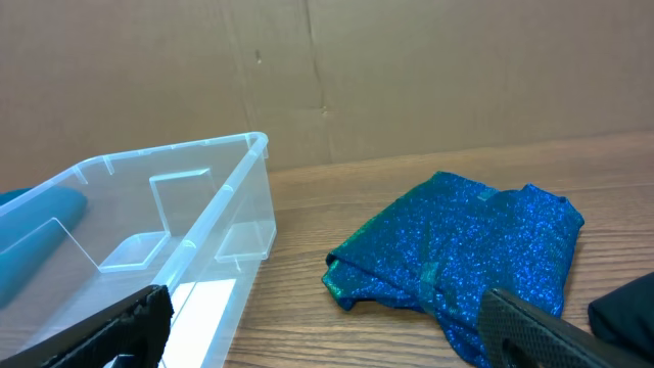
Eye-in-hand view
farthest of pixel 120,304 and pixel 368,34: Pixel 368,34.
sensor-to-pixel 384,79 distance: 58 cm.
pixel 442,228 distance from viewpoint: 34 cm.
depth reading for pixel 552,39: 52 cm.
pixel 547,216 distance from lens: 33 cm.
